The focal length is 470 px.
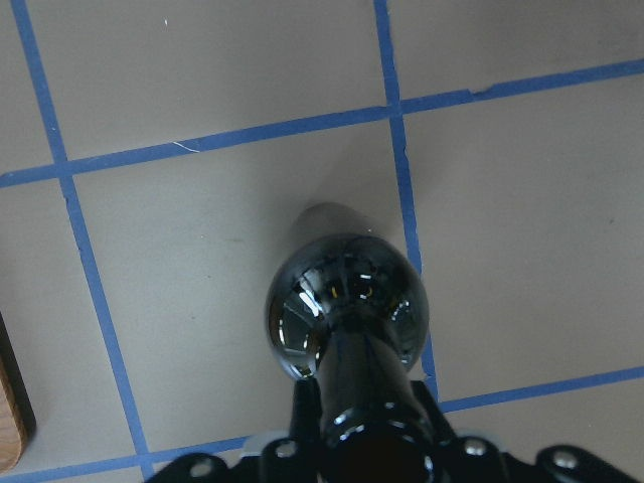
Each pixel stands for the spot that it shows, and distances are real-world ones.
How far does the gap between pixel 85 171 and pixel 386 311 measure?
259mm

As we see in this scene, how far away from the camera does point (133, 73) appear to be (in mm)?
323

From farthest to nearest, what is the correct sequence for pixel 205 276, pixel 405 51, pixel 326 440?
1. pixel 205 276
2. pixel 405 51
3. pixel 326 440

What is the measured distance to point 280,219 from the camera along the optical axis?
347 mm

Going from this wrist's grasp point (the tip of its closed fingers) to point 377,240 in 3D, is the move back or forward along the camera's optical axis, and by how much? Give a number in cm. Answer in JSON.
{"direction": "forward", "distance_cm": 4.7}

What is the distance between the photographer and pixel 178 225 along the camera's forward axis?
34.5 cm

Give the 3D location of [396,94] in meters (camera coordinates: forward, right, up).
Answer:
(0.331, 0.051, 0.106)

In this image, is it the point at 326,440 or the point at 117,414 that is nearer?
the point at 326,440

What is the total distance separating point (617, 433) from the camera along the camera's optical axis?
0.39 meters

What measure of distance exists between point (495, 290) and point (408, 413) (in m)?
0.27

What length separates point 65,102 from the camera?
32.5cm

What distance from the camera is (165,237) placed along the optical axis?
34.7 centimetres

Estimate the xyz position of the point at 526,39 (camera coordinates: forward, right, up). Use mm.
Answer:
(326, 142, 143)

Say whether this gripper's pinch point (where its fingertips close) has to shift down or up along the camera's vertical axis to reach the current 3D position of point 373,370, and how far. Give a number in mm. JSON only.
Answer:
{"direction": "up", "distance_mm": 20}

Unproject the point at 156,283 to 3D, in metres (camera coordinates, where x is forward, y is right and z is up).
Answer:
(0.354, -0.127, -0.030)

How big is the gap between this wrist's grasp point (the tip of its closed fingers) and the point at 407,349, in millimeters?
45

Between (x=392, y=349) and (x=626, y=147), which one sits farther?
(x=626, y=147)

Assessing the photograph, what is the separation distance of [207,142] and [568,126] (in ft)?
0.86

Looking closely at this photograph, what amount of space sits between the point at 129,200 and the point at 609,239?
0.36m

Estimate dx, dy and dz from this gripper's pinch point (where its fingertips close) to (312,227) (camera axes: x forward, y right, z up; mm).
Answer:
(185, -21, 69)

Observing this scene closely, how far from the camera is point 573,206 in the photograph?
35.2 cm

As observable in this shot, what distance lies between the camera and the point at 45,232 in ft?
1.12

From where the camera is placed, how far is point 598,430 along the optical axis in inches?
15.39

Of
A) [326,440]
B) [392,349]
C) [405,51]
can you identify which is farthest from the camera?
[405,51]

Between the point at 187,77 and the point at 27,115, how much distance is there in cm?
11.6

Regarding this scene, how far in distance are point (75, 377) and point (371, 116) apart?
0.30 meters

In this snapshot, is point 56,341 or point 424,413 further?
point 56,341
